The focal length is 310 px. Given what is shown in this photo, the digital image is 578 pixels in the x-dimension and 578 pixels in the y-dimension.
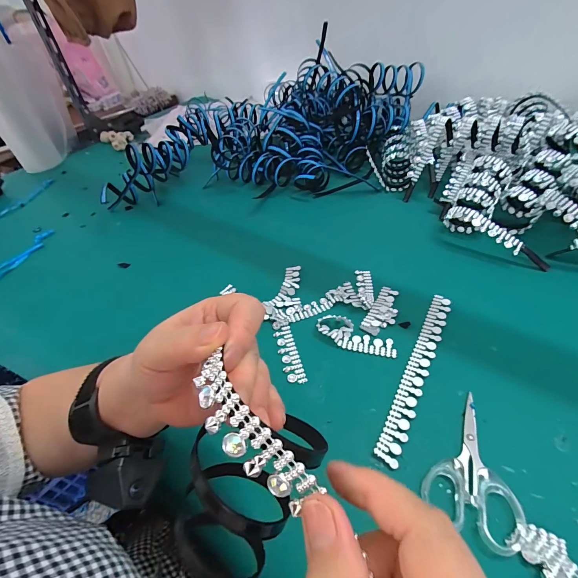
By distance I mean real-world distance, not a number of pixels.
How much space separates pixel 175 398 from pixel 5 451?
0.157 metres

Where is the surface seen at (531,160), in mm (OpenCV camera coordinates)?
(350, -185, 447)

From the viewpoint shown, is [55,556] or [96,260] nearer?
[55,556]

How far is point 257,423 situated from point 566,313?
0.404 metres

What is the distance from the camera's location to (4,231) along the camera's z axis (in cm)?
60.5

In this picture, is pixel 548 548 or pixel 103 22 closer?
pixel 548 548

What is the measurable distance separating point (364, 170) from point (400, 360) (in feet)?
1.462

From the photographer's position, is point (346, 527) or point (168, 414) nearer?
point (346, 527)

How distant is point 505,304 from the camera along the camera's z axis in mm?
375

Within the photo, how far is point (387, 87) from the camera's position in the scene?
0.641 metres

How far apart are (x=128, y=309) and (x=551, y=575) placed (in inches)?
23.50

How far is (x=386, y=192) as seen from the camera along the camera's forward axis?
569 millimetres

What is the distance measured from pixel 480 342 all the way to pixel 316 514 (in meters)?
0.305

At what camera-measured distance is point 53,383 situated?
0.270 metres

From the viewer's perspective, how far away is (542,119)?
0.439 m

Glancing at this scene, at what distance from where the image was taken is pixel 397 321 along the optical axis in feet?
1.197

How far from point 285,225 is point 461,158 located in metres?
0.316

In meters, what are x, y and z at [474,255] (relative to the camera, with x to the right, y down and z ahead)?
(0.262, -0.047, 0.439)

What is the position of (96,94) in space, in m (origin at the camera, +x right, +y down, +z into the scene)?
(-0.832, -0.839, 1.338)

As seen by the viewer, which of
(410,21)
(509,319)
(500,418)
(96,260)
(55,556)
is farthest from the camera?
(410,21)

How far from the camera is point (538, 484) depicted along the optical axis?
24.7 centimetres

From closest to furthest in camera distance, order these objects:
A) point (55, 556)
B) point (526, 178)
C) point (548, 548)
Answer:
point (55, 556), point (548, 548), point (526, 178)

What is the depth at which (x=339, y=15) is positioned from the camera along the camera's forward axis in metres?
0.769
